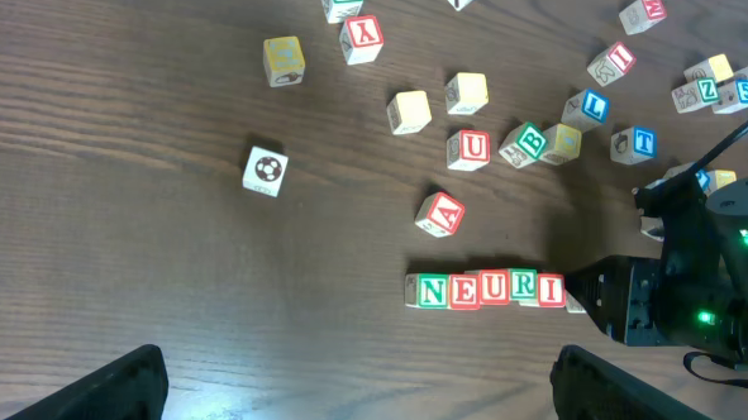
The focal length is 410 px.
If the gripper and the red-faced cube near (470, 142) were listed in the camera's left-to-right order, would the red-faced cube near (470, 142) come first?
no
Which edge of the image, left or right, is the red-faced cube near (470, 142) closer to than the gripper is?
right
